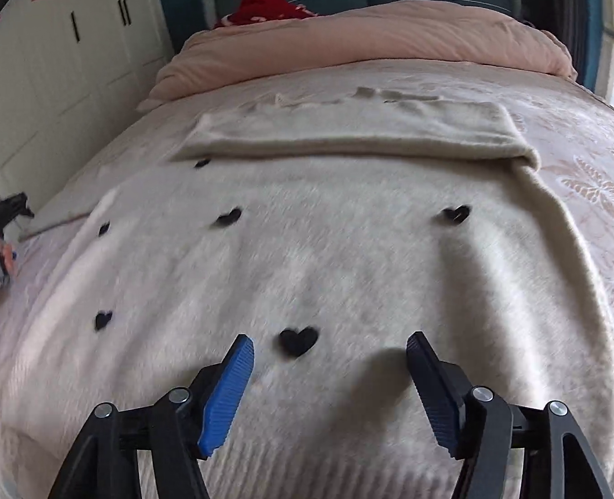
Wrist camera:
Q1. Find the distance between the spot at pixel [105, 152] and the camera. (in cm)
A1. About 58.6cm.

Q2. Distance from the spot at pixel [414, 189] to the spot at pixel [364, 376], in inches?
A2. About 5.6in.

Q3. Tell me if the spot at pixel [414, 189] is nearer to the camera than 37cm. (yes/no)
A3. Yes.

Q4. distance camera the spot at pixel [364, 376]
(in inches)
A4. About 4.3in.

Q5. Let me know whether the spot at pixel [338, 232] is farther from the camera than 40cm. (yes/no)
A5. No.

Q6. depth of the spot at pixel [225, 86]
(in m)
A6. About 0.760m.

